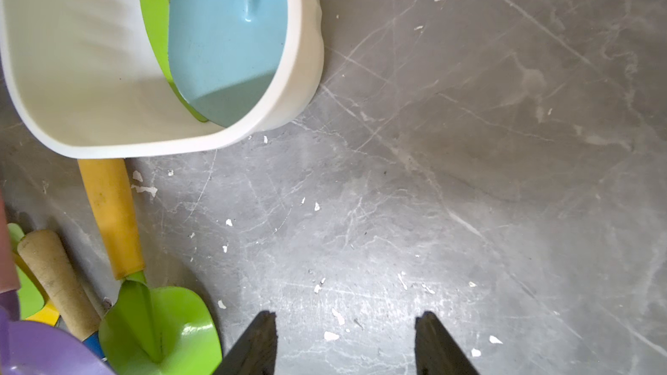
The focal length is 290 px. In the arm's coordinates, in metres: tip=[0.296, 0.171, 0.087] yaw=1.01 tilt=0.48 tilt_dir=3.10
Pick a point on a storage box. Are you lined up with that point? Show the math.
Storage box: pixel (70, 84)
Where the gripper would land: (375, 246)
Offset right in the image ~ -0.171 m
Offset up in the image ~ 0.088 m
Image right, in the arm's axes = (cos(yaw), sin(yaw)) = (cos(1.01), sin(1.01)) = (0.532, 0.847)
Image up, in the arm's axes = (-sin(yaw), cos(yaw)) = (-0.847, 0.532)
Move = offset right * image right + offset up * image up = -0.171 * (0.532, 0.847) + 0.088 * (-0.847, 0.532) = (-0.166, -0.098) m
New position = tip + move = (0.296, 0.171) + (-0.166, -0.098) = (0.130, 0.073) m
Length of the move = sqrt((-0.166)**2 + (-0.098)**2) = 0.193 m
Lined up (within 0.02 m)? 0.193 >= 0.02, so no
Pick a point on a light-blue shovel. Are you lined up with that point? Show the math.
Light-blue shovel: pixel (224, 38)
Where the gripper would land: (375, 246)
Offset right in the image ~ -0.084 m
Offset up in the image ~ 0.113 m
Image right, in the arm's axes = (cos(yaw), sin(yaw)) = (cos(1.01), sin(1.01)) = (0.532, 0.847)
Image up, in the arm's axes = (-sin(yaw), cos(yaw)) = (-0.847, 0.532)
Move = offset right * image right + offset up * image up = -0.084 * (0.532, 0.847) + 0.113 * (-0.847, 0.532) = (-0.140, -0.011) m
New position = tip + move = (0.296, 0.171) + (-0.140, -0.011) = (0.156, 0.160) m
Length of the move = sqrt((-0.140)**2 + (-0.011)**2) = 0.140 m
Lined up (within 0.02 m)? 0.140 >= 0.02, so no
